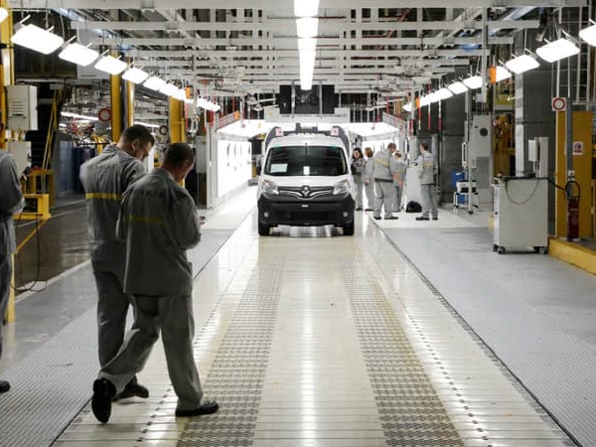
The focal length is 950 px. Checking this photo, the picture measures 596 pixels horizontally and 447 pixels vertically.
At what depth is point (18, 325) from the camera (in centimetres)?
839

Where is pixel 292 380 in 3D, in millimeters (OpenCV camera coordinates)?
(-36, 1053, 6327)

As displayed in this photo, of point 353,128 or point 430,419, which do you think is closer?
point 430,419

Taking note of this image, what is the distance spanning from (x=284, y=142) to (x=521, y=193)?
6068 millimetres

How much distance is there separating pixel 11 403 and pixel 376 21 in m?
11.3

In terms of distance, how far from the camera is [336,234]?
17.8 meters

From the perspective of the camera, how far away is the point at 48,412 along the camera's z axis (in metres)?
5.53

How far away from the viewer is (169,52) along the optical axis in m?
18.5

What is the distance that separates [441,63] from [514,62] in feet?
19.9

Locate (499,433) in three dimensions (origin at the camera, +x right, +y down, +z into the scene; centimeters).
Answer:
(109, 114, 508)

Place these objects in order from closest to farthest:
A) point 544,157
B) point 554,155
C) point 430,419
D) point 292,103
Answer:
point 430,419, point 544,157, point 554,155, point 292,103

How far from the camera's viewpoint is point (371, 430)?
517 centimetres

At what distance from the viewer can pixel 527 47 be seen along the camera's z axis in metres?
16.7

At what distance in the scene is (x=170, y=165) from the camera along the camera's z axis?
209 inches

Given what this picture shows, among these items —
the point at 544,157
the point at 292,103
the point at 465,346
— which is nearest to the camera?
the point at 465,346

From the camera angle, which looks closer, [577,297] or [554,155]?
[577,297]

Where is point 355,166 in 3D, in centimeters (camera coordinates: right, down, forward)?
(147, -147, 2430)

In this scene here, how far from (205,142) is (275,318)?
16181 millimetres

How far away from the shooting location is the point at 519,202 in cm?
1368

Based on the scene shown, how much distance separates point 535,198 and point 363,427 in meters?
9.12

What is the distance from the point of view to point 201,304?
9.57m

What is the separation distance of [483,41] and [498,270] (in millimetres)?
3783

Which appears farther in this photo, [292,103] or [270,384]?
[292,103]
